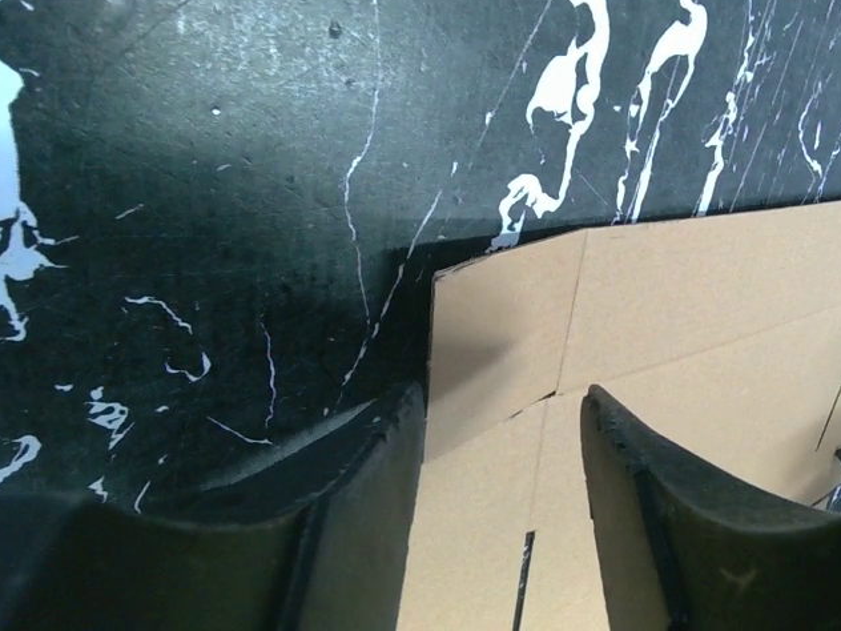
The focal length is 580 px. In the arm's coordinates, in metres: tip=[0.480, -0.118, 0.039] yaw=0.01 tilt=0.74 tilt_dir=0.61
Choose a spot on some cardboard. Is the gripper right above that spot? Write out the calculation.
Cardboard: pixel (744, 321)
Where the gripper would land: (464, 358)
Error right in the picture ≈ 0.142 m
Error up in the picture ≈ -0.033 m, after correcting for the viewing angle (in raw pixels, the point is above the landing spot)
Picture right, in the arm's axes = (cos(yaw), sin(yaw)) = (cos(0.01), sin(0.01)) = (1.000, 0.010)
Picture up, in the arm's axes = (-sin(yaw), cos(yaw)) = (-0.010, 1.000)
Move = error right × picture right + error up × picture up = 0.142 × (1.000, 0.010) + (-0.033) × (-0.010, 1.000) = (0.142, -0.032) m
New position = tip + move = (0.480, -0.118) + (0.142, -0.032) = (0.622, -0.150) m
Length of the move = √(0.142² + (-0.032)²) = 0.146 m
Lined up (within 0.02 m)? 0.146 ≥ 0.02, so no
